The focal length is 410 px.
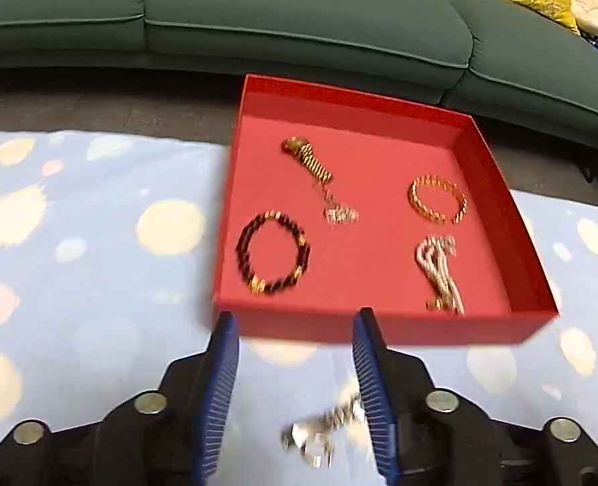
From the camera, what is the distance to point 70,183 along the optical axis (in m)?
0.30

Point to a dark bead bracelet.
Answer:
[273, 251]

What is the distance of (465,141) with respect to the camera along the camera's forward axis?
1.330ft

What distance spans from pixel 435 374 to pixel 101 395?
0.22 m

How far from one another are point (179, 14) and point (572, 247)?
2.492 ft

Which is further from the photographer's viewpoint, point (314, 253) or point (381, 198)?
point (381, 198)

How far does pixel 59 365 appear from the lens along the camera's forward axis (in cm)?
22.1

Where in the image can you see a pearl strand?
(441, 266)

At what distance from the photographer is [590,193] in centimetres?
115.7

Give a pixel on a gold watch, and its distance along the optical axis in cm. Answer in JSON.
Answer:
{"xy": [310, 160], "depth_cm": 37.0}

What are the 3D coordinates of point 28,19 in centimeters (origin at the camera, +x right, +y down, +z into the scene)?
(-56.3, -45.3, 63.5)

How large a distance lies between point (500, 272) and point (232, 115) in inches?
33.29

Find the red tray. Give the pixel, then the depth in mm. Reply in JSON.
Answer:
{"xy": [492, 174], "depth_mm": 356}

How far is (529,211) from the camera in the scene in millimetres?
398

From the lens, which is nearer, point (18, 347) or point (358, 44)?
point (18, 347)

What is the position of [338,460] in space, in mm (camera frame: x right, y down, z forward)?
(23, 129, 223)

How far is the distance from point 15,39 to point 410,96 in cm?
92.0

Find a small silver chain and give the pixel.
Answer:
(339, 214)

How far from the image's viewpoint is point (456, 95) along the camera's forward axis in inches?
35.42

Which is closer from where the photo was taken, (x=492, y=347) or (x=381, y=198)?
(x=492, y=347)

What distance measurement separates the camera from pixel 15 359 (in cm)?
21.3

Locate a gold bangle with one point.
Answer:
(438, 200)

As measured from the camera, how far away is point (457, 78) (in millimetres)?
846
